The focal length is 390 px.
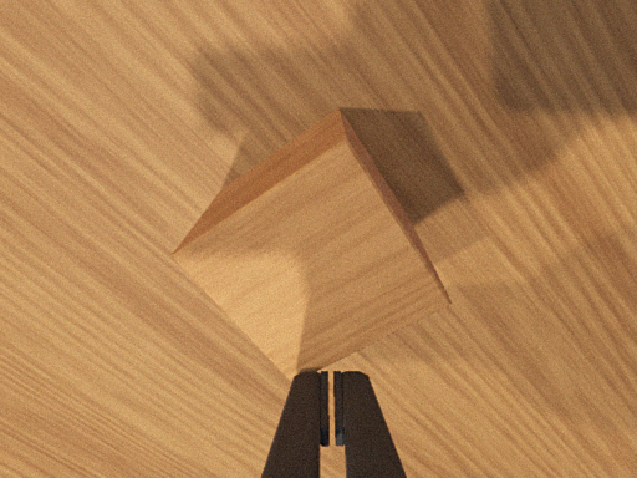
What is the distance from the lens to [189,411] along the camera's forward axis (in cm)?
16.0

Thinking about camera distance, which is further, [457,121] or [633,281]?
[633,281]

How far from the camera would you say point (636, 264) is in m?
0.126

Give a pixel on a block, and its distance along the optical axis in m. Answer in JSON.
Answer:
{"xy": [312, 253], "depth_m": 0.078}

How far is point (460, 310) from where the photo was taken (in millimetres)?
135

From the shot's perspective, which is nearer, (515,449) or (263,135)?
(263,135)

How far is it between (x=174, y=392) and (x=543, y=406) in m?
0.148

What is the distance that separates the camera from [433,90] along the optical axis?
4.10 inches

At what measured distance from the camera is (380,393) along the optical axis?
15.4cm

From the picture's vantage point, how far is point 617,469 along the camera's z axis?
0.171 m

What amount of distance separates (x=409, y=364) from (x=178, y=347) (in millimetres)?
87

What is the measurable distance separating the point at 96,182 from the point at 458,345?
134mm

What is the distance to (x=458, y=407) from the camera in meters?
0.156

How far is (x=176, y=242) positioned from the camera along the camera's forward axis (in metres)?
0.126

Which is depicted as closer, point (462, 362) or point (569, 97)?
point (569, 97)

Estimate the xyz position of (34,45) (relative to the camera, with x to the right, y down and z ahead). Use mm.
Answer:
(-74, -50, 101)

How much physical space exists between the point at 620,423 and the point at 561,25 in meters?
0.156

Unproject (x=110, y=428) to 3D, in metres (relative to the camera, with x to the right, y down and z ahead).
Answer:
(-0.089, 0.081, 0.165)
